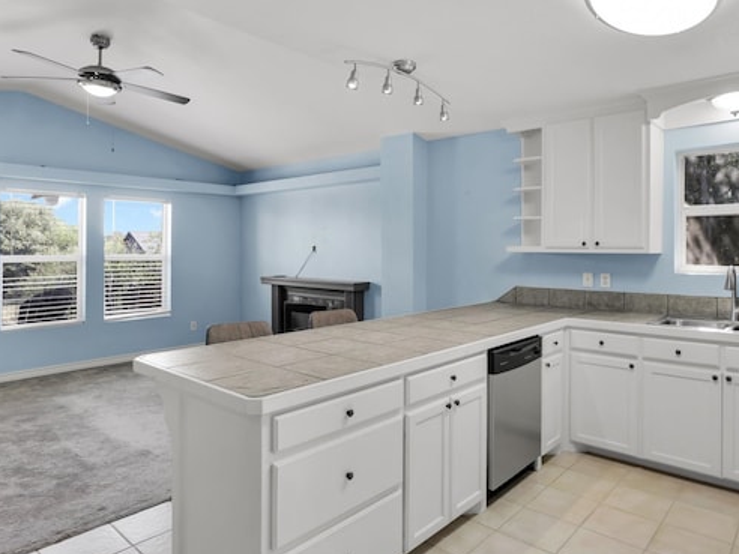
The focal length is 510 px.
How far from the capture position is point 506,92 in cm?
338

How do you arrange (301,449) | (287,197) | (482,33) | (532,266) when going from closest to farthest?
1. (301,449)
2. (482,33)
3. (532,266)
4. (287,197)

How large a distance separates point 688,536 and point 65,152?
6.50m

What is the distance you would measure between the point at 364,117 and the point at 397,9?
7.30ft

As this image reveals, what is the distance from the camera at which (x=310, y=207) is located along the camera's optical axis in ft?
20.9

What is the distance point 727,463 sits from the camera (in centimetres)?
274

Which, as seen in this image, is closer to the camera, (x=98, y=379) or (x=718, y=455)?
(x=718, y=455)

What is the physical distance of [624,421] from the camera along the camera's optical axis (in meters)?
3.11

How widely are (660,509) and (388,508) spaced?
62.6 inches

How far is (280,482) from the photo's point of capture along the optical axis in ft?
5.54

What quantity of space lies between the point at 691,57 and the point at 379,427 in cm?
254

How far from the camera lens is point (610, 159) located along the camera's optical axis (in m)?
3.36

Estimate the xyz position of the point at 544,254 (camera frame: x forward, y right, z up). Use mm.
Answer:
(3989, 1415, 185)

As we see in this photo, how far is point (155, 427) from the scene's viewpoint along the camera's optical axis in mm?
4098

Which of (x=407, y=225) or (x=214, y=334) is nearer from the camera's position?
(x=214, y=334)

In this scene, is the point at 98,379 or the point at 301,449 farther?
the point at 98,379

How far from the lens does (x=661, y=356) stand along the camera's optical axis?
2.93 meters

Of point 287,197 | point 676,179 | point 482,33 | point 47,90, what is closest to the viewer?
point 482,33

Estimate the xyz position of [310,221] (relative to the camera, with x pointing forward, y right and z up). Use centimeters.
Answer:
(637, -73, 71)

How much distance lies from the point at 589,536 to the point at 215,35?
3.89m

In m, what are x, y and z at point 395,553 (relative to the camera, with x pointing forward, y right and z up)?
(2.15, 0.11, -1.14)

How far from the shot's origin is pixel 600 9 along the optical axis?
1.96 meters

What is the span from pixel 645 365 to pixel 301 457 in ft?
7.44
